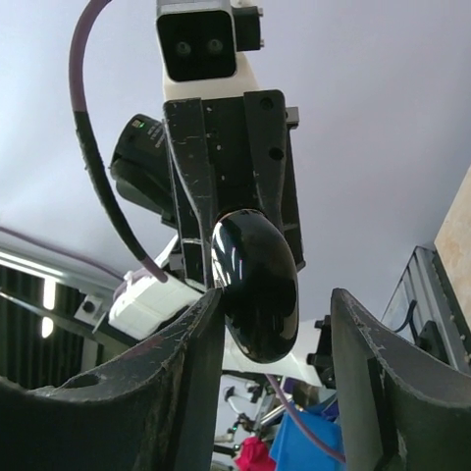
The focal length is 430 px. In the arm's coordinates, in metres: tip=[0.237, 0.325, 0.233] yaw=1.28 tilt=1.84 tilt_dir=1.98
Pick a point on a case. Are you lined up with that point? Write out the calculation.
Case: at (255, 285)
Spot straight below the gripper: right of the picture
Error right in the picture ≈ 0.002 m
Error up in the picture ≈ -0.009 m
Picture right, in the arm's axes = (cos(yaw), sin(yaw)) = (cos(1.28), sin(1.28)) = (0.287, 0.958)
Picture up, in the arm's axes = (-sin(yaw), cos(yaw)) = (-0.958, 0.287)
Move = error right · picture right + error up · picture up = 0.002 · (0.287, 0.958) + (-0.009) · (-0.958, 0.287) = (0.009, -0.001) m
Target = tip + move = (0.237, 0.325) + (0.009, -0.001) = (0.246, 0.324) m
Distance to move = √(0.009² + (-0.001)²) = 0.009 m
Lined up (within 0.02 m)? 0.009 < 0.02, so yes
